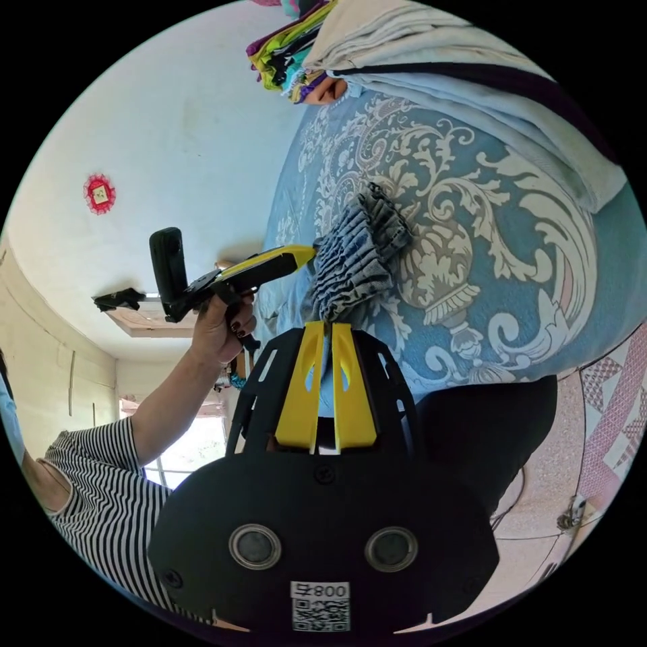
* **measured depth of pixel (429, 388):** 14.0 centimeters
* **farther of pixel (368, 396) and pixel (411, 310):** pixel (411, 310)
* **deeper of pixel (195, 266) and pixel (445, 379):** pixel (195, 266)
